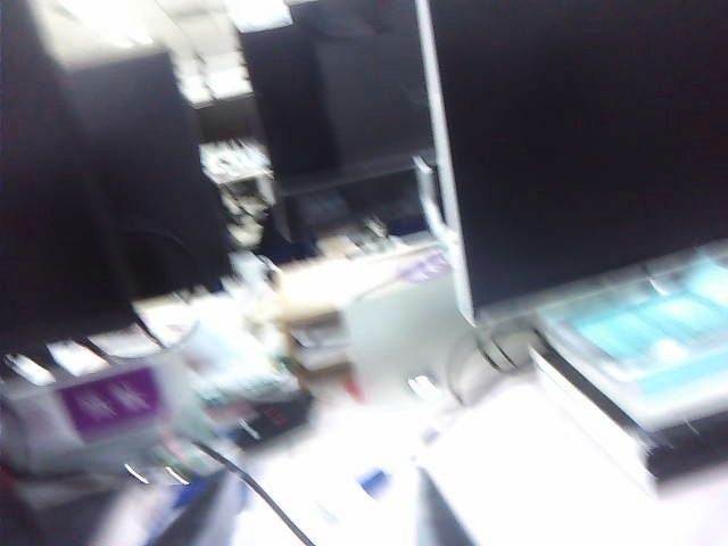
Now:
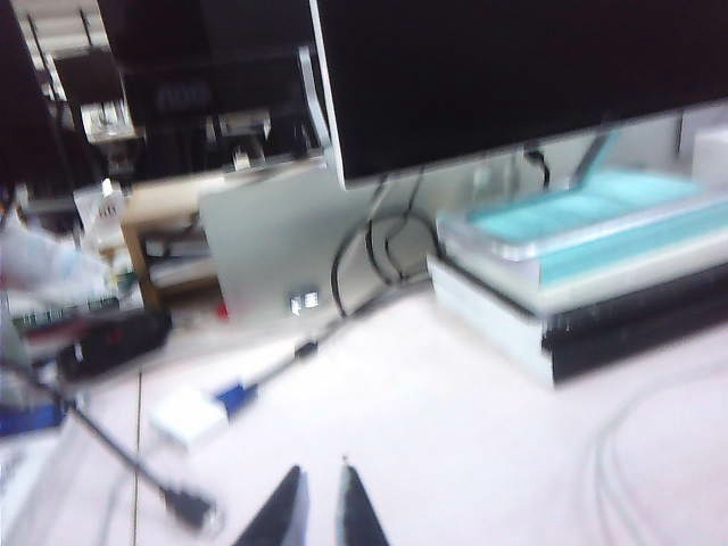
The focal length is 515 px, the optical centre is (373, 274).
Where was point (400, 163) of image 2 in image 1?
[516, 298]
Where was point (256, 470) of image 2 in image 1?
out of view
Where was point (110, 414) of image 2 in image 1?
[277, 485]
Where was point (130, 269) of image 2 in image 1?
[280, 351]
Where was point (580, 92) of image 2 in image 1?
[679, 228]
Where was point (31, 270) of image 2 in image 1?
[206, 354]
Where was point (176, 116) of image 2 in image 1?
[315, 221]
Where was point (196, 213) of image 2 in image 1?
[337, 312]
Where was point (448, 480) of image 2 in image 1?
out of view
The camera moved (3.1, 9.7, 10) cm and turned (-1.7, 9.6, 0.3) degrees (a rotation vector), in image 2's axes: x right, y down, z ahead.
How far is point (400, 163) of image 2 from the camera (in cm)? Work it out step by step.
In image 1: (516, 298)
Lens distortion: small
Without the rotation = (516, 298) rotated by (1.7, -9.6, -0.3) degrees = (426, 282)
Shift in y = 282 - 163 = 119 px
Pixels from centre = 282 - 274 = 8 px
Depth = (focal length * move down - pixels from centre * move ahead) / shift = (515 * 9.7 - 8 * 10) / 119 = (4995.5 - 80) / 119 = 4915.5 / 119 = 41.3 cm
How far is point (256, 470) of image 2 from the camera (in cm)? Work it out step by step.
In image 1: out of view, so can't triangulate
Estimated depth: about 37.8 cm
